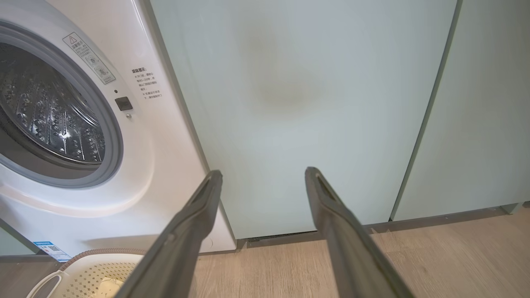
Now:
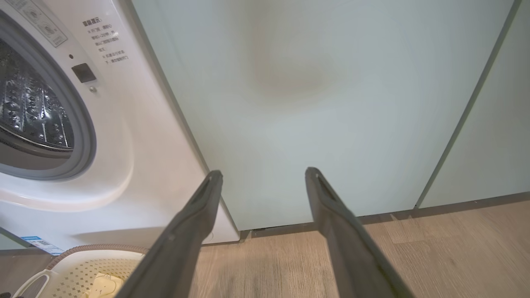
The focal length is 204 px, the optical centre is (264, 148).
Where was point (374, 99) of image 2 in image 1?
[344, 129]
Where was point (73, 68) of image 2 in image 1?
[115, 99]
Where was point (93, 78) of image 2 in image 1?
[130, 108]
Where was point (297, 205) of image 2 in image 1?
[291, 213]
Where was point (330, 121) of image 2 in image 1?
[311, 145]
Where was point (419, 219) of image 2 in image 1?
[396, 232]
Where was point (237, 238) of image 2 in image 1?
[234, 247]
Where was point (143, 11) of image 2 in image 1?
[177, 65]
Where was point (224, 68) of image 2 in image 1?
[232, 105]
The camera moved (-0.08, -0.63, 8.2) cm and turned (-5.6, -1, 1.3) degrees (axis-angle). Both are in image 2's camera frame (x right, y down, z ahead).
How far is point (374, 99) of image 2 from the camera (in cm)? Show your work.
Same point in image 1: (344, 129)
Lens distortion: small
Corrected for the turn = (344, 129) rotated by (5.6, 1, -1.3) degrees = (349, 107)
Disparity in x = 349 - 374 = -25 px
Pixels from centre = 349 - 264 = 85 px
Depth = (focal length * move right - pixels from centre * move ahead) / disparity = (204 * (-0.08) - 85 * 8.2) / (-25) = (-16.32 - 697) / (-25) = -713.32 / (-25) = 28.5 cm
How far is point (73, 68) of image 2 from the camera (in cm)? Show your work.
Same point in image 1: (115, 99)
Lens distortion: too large to triangulate
Depth by eye ≈ 24.8 cm
